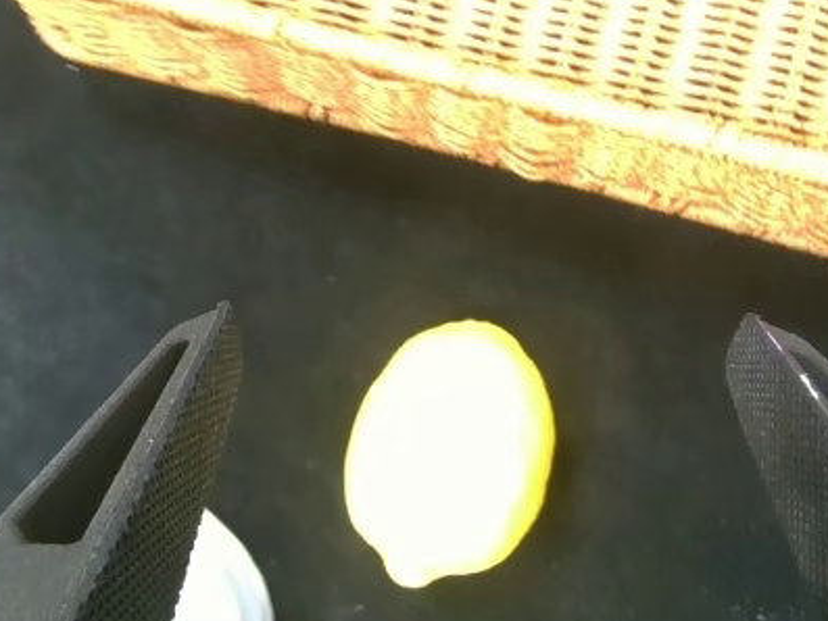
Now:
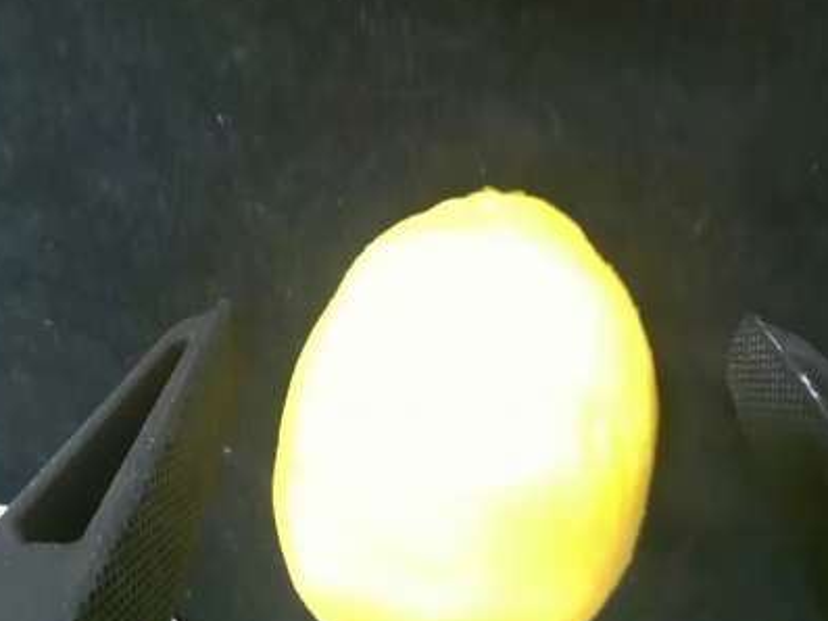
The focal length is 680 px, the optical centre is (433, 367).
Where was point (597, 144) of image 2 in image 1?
[534, 303]
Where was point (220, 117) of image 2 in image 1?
[333, 277]
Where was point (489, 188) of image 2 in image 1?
[470, 319]
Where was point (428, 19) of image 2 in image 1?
[447, 236]
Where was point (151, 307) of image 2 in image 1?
[280, 376]
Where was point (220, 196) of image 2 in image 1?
[327, 318]
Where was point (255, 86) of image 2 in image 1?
[354, 263]
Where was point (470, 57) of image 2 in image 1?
[468, 255]
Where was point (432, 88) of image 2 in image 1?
[447, 270]
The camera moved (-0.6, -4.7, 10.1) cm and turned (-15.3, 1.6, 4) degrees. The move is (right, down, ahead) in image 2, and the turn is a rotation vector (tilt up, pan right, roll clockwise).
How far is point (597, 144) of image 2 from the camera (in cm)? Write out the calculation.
In image 1: (534, 303)
Lens distortion: small
Corrected for the turn = (534, 303) rotated by (15.3, -1.6, -4) degrees = (509, 104)
Parallax in x = 509 - 597 = -88 px
Pixels from centre = 509 - 433 = 76 px
Depth = (focal length · move right - pixels from centre · move ahead) / parallax = (680 · (-0.6) - 76 · 10.1) / (-88) = (-408 - 767.6) / (-88) = -1175.6 / (-88) = 13.4 cm
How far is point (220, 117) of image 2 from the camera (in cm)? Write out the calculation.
In image 1: (333, 277)
Lens distortion: small
Corrected for the turn = (333, 277) rotated by (15.3, -1.6, -4) degrees = (292, 89)
Parallax in x = 292 - 220 = 72 px
Pixels from centre = 292 - 433 = -141 px
Depth = (focal length · move right - pixels from centre · move ahead) / parallax = (680 · (-0.6) - (-141) · 10.1) / 72 = (-408 - (-1424.1)) / 72 = 1016.1 / 72 = 14.1 cm
